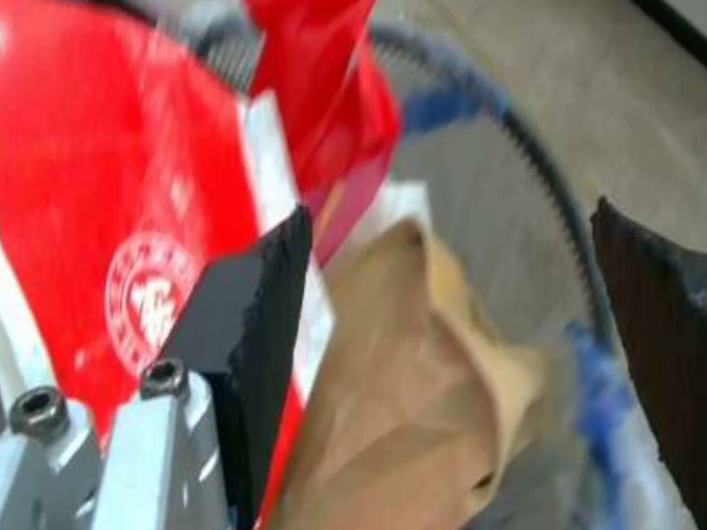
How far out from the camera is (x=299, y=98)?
20.5cm

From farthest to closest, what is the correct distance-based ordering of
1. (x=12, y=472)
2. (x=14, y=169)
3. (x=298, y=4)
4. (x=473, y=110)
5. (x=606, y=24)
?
(x=606, y=24) → (x=473, y=110) → (x=298, y=4) → (x=14, y=169) → (x=12, y=472)

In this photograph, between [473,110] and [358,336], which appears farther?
[473,110]

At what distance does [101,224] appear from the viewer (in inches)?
6.97

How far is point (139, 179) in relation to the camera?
189mm

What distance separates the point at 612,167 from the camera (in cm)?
101.0

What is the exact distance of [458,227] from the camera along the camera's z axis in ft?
0.926

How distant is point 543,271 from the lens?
0.830ft

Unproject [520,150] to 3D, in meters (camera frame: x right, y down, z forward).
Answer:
(0.077, -0.040, 0.256)

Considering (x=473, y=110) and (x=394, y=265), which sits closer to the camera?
(x=394, y=265)

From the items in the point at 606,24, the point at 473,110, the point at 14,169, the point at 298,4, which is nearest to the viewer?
the point at 14,169

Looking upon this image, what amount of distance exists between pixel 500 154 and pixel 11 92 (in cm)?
18.9

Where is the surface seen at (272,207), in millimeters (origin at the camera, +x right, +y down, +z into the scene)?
(-27, -15, 199)

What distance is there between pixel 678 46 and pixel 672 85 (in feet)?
0.712

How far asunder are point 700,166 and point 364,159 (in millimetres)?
1119

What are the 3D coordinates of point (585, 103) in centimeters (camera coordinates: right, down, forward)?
(47.6, -25.0, 113.0)

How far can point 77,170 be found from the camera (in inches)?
6.86

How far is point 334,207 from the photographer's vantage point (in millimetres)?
215

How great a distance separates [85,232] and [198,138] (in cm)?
4.6

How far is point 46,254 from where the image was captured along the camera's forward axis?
0.534 feet

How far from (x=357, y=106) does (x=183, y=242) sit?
0.069 metres

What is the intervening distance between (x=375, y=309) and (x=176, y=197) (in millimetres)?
73

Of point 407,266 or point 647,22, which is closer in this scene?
point 407,266
